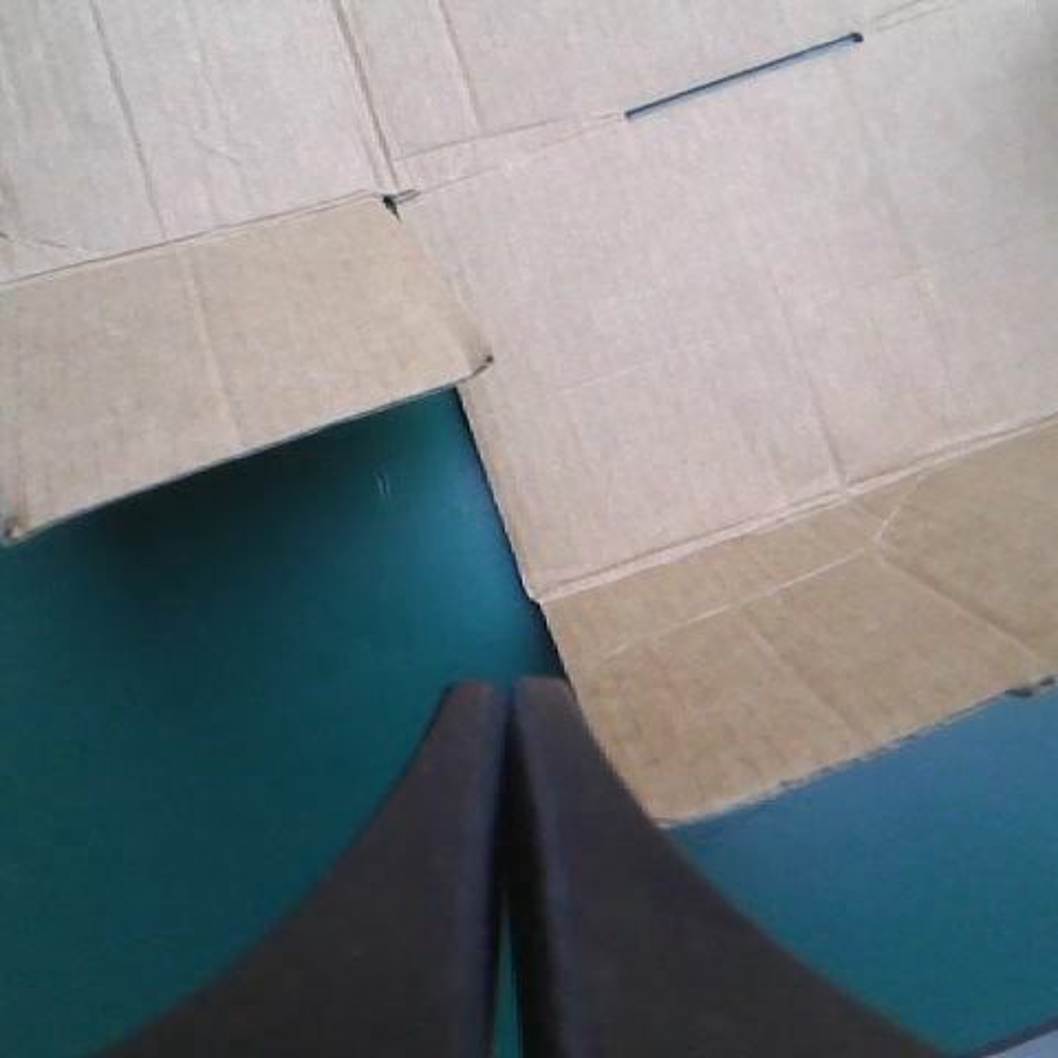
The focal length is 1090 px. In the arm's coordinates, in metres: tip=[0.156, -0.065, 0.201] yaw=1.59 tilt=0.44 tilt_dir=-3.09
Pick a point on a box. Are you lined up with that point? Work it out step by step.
Box: at (776, 375)
Where the gripper would land: (519, 655)
Offset right in the picture ~ 0.061 m
Offset up in the picture ~ 0.063 m
Picture right, in the arm's axes = (cos(yaw), sin(yaw)) = (cos(1.59), sin(1.59)) = (-0.019, 1.000)
Picture up, in the arm's axes = (-sin(yaw), cos(yaw)) = (-1.000, -0.019)
Move = offset right * picture right + offset up * picture up = 0.061 * (-0.019, 1.000) + 0.063 * (-1.000, -0.019) = (-0.064, 0.060) m
Goal = tip + move = (0.156, -0.065) + (-0.064, 0.060) = (0.092, -0.005) m
Distance to move = sqrt((-0.064)**2 + 0.060**2) = 0.088 m
Lined up (within 0.02 m)? 0.088 >= 0.02, so no
